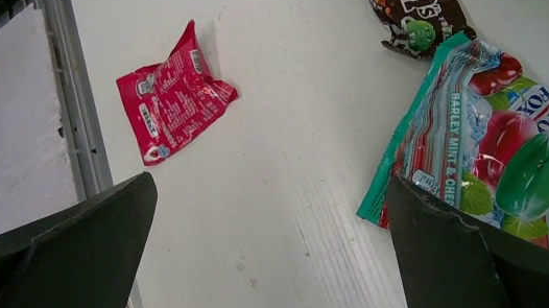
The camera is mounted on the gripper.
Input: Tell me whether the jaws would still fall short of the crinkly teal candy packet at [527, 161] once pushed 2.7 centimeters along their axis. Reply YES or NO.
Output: YES
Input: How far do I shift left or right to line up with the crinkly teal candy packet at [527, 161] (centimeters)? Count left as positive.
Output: -13.5
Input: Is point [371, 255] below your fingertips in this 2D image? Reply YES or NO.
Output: YES
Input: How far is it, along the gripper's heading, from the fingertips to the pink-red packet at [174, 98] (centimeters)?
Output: 15.9
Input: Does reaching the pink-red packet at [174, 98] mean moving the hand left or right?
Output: left
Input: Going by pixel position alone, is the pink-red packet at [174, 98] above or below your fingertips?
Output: above
